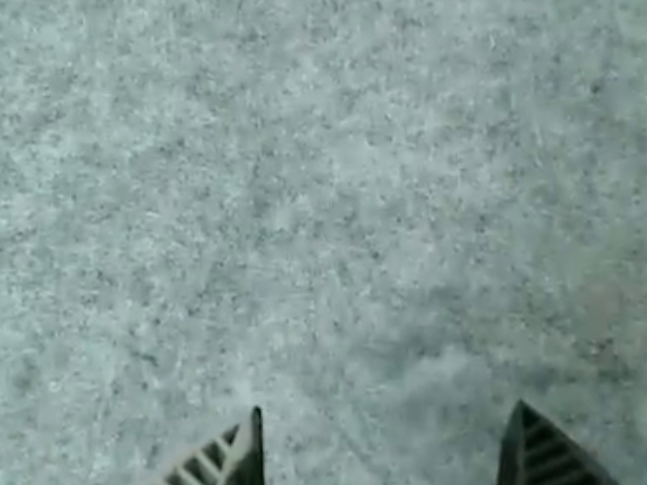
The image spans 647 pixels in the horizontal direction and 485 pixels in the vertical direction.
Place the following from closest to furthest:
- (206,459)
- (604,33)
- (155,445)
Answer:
1. (206,459)
2. (155,445)
3. (604,33)

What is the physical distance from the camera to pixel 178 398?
191mm

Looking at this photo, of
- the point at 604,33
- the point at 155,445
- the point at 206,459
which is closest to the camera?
the point at 206,459

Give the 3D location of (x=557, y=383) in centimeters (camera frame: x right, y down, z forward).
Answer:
(5.9, 3.5, 19.6)

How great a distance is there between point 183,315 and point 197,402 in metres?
0.02

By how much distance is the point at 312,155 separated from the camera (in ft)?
0.68

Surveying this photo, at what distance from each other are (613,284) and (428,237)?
1.94 inches

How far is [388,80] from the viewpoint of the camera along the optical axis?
214 millimetres

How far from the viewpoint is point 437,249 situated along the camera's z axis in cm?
20.2

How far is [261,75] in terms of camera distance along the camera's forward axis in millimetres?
212

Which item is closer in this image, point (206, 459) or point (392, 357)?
point (206, 459)

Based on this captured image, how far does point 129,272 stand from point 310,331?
4.7 centimetres

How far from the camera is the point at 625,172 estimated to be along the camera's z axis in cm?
21.1

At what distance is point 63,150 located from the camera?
204 millimetres

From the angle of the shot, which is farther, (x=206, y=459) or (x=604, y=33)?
(x=604, y=33)

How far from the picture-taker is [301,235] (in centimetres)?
20.2

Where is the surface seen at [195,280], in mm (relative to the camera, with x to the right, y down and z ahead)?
(-32, 10, 198)

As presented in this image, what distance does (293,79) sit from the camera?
21.2 cm

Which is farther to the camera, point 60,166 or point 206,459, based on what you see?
point 60,166

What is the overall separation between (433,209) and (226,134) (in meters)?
0.06

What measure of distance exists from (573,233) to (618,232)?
12 millimetres

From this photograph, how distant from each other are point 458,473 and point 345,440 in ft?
0.09

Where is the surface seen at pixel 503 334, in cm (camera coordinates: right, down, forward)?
(4.5, 2.3, 19.8)
